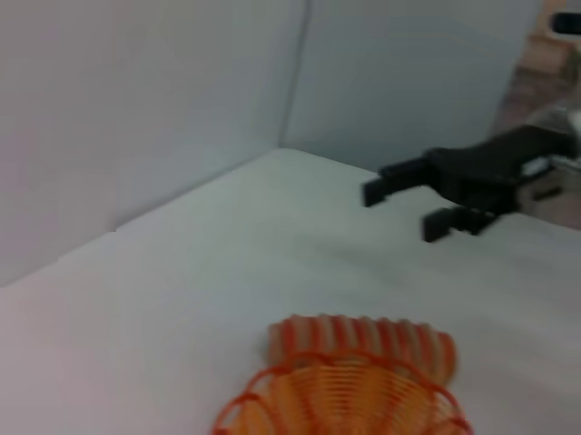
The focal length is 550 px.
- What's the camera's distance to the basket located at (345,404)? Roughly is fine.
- 35 centimetres
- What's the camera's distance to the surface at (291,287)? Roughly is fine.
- 50 centimetres
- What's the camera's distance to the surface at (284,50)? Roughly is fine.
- 76 centimetres
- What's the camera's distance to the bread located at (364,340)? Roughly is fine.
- 39 centimetres
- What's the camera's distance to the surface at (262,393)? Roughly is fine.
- 33 centimetres
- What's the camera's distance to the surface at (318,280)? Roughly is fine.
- 52 centimetres
